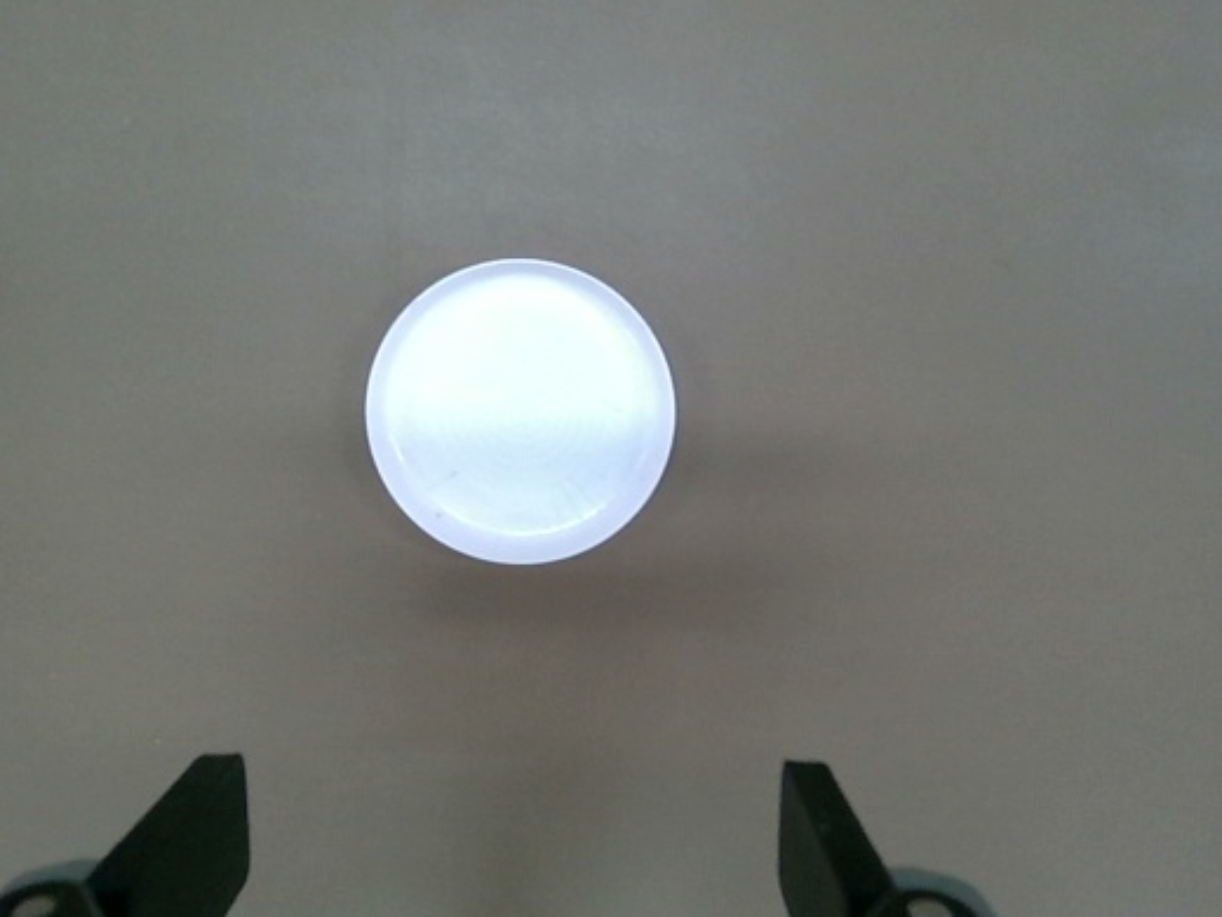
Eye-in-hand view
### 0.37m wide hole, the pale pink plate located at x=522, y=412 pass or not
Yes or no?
yes

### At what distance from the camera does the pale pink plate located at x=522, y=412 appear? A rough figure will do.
about 57cm

